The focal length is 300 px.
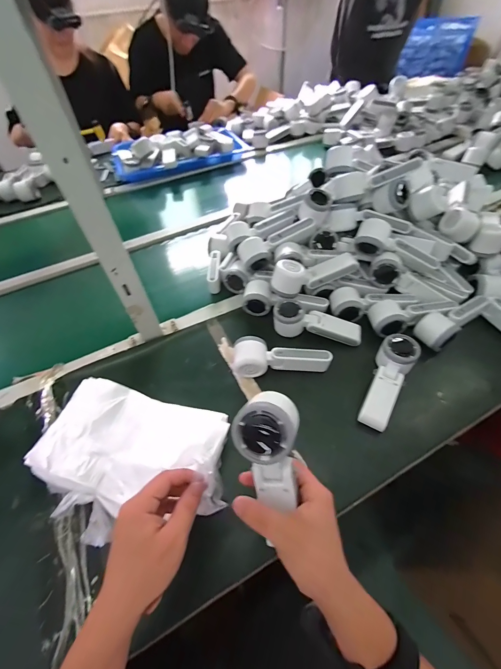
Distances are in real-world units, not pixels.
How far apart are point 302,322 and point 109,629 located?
462 millimetres

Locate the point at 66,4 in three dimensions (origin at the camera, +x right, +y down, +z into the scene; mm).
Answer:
(-631, -1132, 1025)

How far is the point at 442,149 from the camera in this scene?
105.7 centimetres

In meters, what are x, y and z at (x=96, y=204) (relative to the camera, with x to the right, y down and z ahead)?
(-0.203, -0.170, 0.392)

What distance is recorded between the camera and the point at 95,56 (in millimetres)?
1181

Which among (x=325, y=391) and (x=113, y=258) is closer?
(x=113, y=258)

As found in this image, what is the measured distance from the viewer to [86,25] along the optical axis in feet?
5.763

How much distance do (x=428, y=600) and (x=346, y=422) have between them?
0.633 m

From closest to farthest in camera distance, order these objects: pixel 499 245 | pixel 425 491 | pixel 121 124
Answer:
pixel 499 245 < pixel 425 491 < pixel 121 124

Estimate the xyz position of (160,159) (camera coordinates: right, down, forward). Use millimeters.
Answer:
(-314, -607, 1036)

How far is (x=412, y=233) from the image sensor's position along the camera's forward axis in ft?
1.971

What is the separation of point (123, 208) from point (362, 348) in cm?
92.9

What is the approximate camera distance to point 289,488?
297 millimetres

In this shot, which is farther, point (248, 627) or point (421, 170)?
point (421, 170)

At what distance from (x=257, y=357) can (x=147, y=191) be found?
84.2 centimetres

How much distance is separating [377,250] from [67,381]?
629mm

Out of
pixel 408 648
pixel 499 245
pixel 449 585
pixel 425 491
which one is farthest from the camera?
pixel 425 491

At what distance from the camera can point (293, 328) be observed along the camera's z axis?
1.886ft

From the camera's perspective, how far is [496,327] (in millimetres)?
573

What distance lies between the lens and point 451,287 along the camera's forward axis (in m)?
0.598

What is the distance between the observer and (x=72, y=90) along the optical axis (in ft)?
4.014

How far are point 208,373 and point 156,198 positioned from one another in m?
0.802
